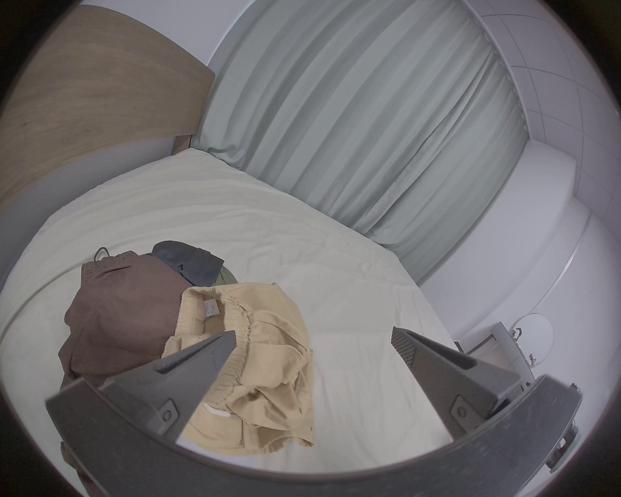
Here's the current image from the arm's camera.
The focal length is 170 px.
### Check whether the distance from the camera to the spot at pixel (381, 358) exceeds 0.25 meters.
yes

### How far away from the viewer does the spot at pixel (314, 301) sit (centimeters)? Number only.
47.4

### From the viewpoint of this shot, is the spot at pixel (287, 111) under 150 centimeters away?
yes

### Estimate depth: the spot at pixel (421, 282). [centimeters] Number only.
195.4

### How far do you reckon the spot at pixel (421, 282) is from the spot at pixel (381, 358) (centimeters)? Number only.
198.5

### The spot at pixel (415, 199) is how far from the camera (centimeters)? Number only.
127.6

